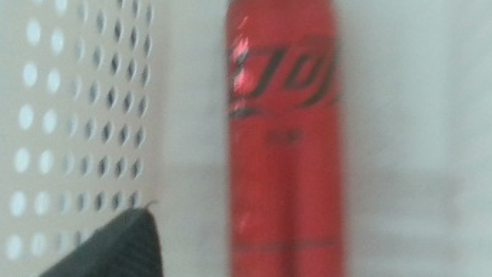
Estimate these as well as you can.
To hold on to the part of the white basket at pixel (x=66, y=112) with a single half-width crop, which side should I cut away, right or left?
Right.
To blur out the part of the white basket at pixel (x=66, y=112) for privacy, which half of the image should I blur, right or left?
Left.
